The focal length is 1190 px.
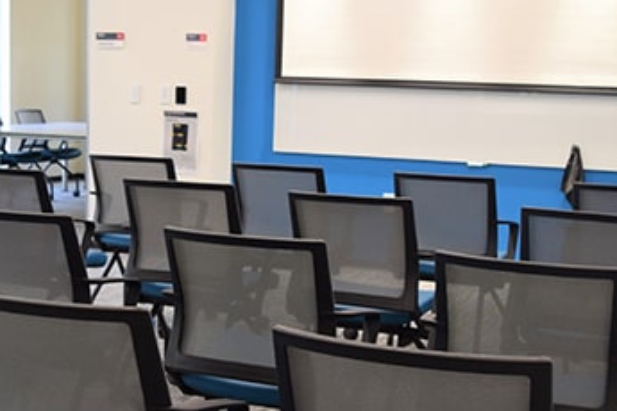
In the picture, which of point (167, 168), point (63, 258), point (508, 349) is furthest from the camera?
point (167, 168)

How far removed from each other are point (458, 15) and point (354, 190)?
146 cm

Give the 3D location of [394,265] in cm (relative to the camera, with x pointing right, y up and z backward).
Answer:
(32, -22, -448)

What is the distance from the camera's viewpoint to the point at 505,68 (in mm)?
8199

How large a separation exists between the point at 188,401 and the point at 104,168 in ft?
5.05

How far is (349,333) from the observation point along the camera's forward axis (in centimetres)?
498

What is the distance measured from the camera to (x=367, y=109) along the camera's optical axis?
28.2 ft

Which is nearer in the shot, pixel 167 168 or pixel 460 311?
pixel 460 311

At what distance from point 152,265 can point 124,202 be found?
1.27m

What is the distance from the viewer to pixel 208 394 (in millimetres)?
3552

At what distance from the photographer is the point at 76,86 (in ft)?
47.2

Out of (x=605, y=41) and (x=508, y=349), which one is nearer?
(x=508, y=349)

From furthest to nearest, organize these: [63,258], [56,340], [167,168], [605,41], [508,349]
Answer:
[605,41] → [167,168] → [63,258] → [508,349] → [56,340]

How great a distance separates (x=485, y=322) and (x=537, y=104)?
5.13 metres

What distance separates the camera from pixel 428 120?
27.7ft

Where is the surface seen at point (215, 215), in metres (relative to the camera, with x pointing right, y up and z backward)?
(-0.38, -0.04, -4.81)

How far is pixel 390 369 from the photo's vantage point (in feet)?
6.92

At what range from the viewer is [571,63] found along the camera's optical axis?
8.04m

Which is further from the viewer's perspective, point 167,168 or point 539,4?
point 539,4

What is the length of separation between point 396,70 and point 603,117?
4.73ft

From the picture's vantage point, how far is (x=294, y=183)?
5.62m

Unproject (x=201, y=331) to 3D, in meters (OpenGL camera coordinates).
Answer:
(-0.32, -0.38, -3.58)

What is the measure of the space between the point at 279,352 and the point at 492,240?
3.12 metres
